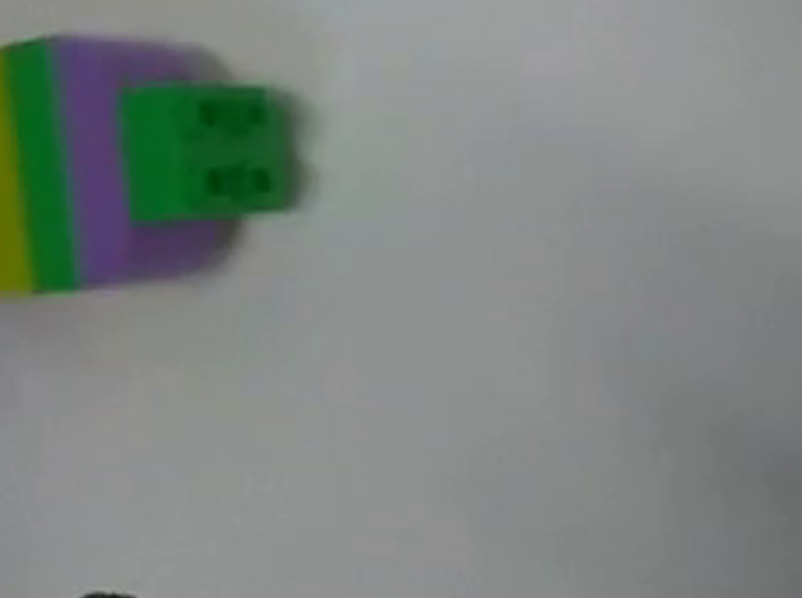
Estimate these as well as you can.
Quick check: width of the green brick @ (x=208, y=145)?
(A) 4 centimeters
(B) 8 centimeters

(A) 4 centimeters

i need the depth for the green brick @ (x=208, y=145)
(A) 54 centimeters
(B) 33 centimeters

(B) 33 centimeters

